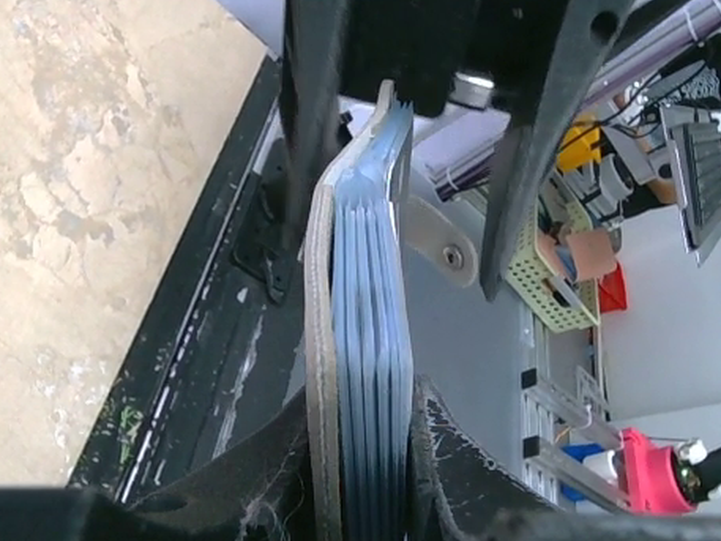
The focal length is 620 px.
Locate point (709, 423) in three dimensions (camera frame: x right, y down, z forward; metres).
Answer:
(1.510, 0.662, 2.519)

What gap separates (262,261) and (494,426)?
400 mm

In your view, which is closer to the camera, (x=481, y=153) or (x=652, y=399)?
(x=481, y=153)

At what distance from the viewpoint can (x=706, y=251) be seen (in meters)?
0.747

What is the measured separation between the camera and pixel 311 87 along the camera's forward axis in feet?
0.554

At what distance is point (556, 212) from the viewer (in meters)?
1.122

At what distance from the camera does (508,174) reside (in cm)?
17.3

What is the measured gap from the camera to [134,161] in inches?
23.60

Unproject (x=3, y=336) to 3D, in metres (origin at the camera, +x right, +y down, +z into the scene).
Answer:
(-0.253, 0.047, 0.453)

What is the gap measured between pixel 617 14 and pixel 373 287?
0.113 metres

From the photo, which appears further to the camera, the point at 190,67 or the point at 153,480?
the point at 190,67

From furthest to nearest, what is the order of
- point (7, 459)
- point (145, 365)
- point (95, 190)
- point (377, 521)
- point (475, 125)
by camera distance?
point (475, 125) > point (95, 190) > point (145, 365) > point (7, 459) > point (377, 521)

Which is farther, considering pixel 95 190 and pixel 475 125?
pixel 475 125

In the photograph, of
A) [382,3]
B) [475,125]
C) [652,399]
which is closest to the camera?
[382,3]

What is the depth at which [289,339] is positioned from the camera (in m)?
0.631

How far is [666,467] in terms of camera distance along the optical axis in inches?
37.80

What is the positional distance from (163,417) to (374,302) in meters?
0.455

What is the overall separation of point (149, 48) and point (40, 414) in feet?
1.336

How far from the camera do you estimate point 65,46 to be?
0.598 meters

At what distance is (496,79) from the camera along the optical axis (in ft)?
0.612

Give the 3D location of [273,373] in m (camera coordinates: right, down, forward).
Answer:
(-0.083, 0.099, 0.600)

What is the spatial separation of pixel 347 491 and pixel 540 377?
878mm

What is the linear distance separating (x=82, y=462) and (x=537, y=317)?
77.3 centimetres
